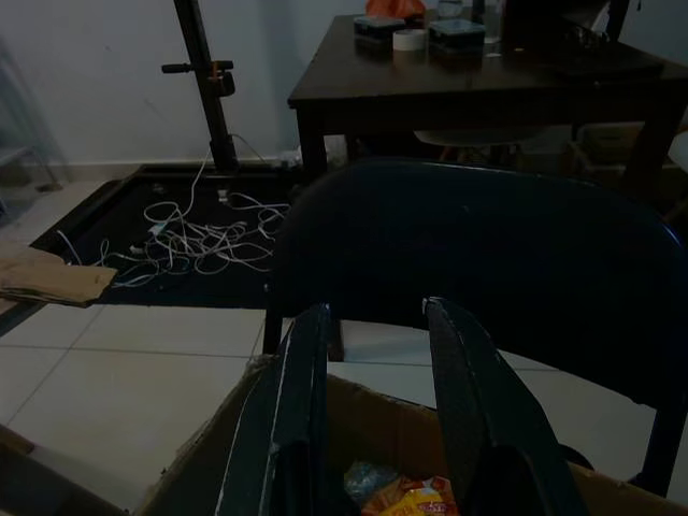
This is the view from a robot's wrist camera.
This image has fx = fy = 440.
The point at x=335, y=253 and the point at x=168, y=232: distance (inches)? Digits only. 51.3
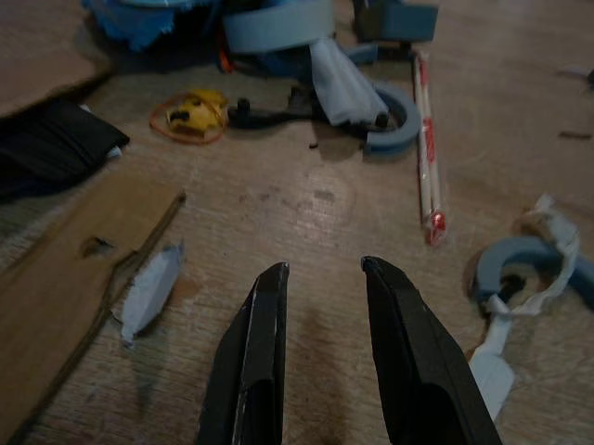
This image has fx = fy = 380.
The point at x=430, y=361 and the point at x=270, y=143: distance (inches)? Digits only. 7.0
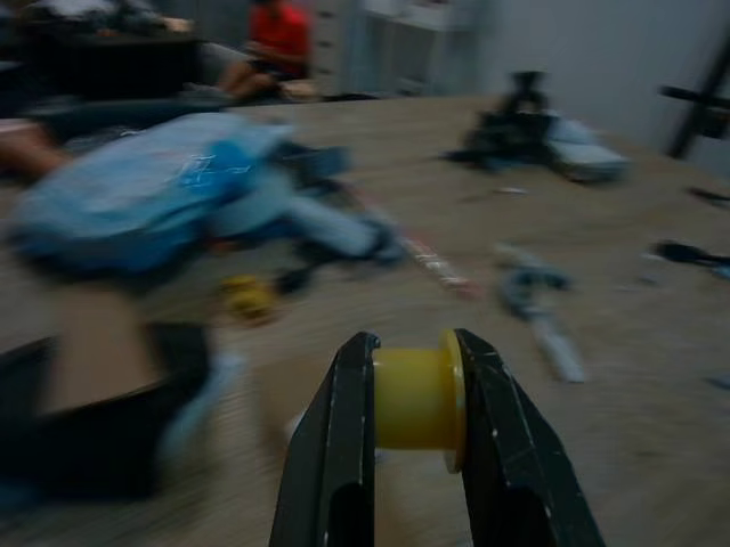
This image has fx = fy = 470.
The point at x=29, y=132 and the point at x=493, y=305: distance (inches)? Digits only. 17.2
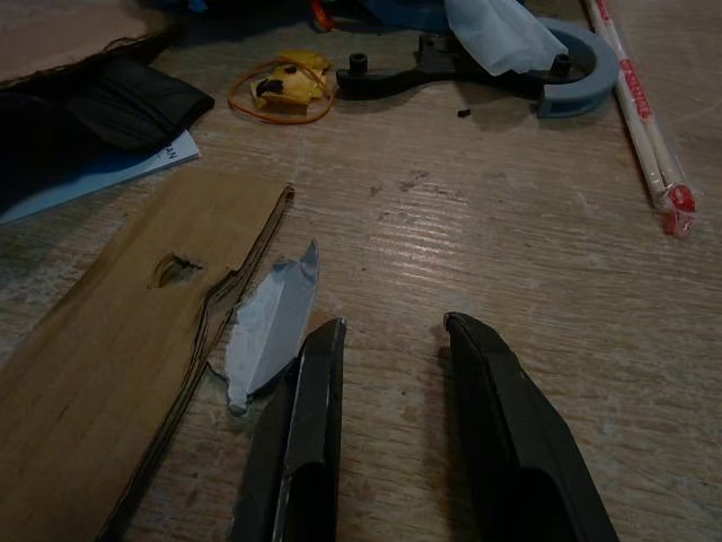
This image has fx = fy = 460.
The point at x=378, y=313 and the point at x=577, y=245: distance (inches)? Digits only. 2.6
